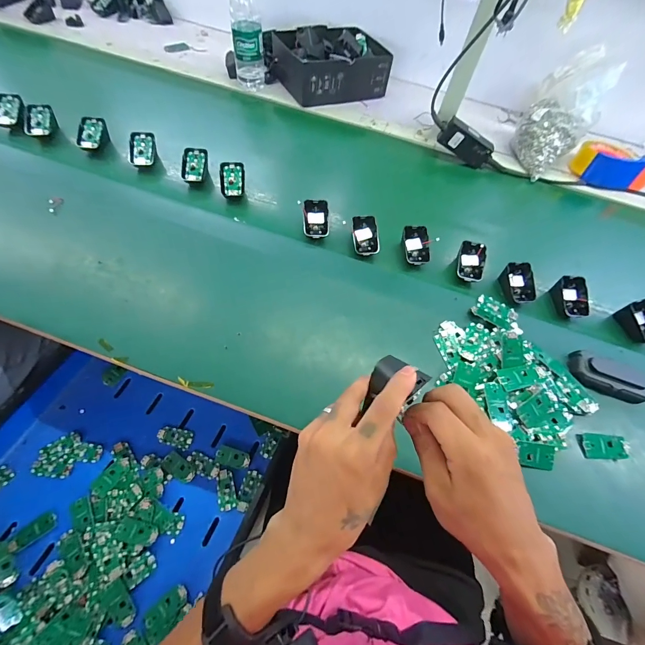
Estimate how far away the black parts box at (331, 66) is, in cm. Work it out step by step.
Endpoints: (271, 71), (393, 57)
Physical size ≈ 30.4 cm
Size in the image = √((393 - 271)² + (71 - 57)²) = 123 px
Focal length ≈ 330 px
Depth = focal length × physical size / size in the image = 330 × 30.4 / 123 = 81.6 cm
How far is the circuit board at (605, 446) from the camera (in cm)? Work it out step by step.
Endpoints: (578, 445), (627, 448)
Physical size ≈ 6.7 cm
Size in the image = √((627 - 578)² + (448 - 445)²) = 49 px
Depth = focal length × physical size / size in the image = 330 × 6.7 / 49 = 45.1 cm
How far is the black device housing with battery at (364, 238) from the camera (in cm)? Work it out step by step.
Endpoints: (362, 216), (367, 256)
Physical size ≈ 7.1 cm
Size in the image = √((367 - 362)² + (256 - 216)²) = 40 px
Depth = focal length × physical size / size in the image = 330 × 7.1 / 40 = 58.6 cm
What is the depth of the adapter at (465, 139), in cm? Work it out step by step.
Endpoints: (444, 128), (489, 161)
Physical size ≈ 12.1 cm
Size in the image = √((489 - 444)² + (161 - 128)²) = 56 px
Depth = focal length × physical size / size in the image = 330 × 12.1 / 56 = 71.3 cm
